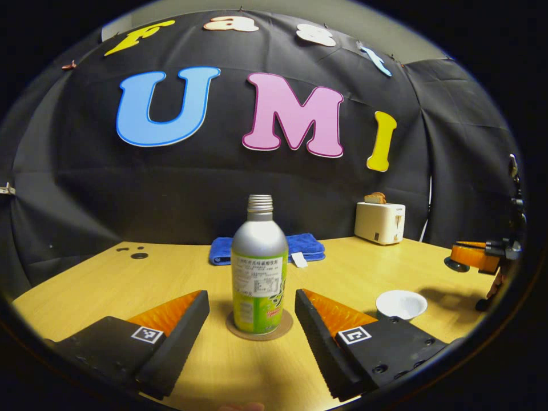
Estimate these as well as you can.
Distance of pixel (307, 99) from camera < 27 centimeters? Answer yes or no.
no
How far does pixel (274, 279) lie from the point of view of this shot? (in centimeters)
15.1 centimeters
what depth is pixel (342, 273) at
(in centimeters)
34.9 centimeters
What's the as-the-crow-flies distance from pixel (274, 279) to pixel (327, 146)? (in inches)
19.2 inches
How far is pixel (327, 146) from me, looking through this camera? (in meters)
0.516 meters
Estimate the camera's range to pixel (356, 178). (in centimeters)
60.0 centimeters
